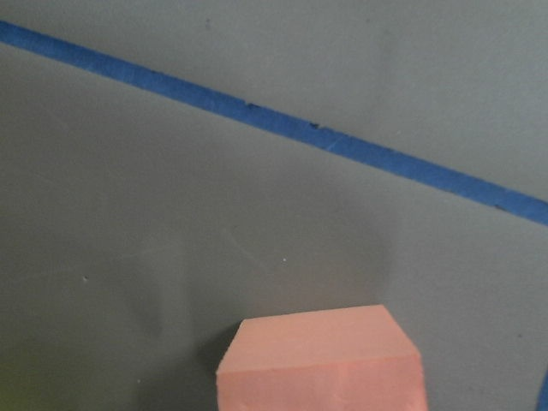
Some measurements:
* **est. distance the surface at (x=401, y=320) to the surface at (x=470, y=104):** 99 millimeters
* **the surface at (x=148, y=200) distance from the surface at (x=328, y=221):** 82 millimeters
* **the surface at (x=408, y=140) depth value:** 174 millimeters
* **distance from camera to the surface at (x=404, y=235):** 175 millimeters
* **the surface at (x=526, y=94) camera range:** 171 millimeters
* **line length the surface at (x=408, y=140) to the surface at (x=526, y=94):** 54 millimeters
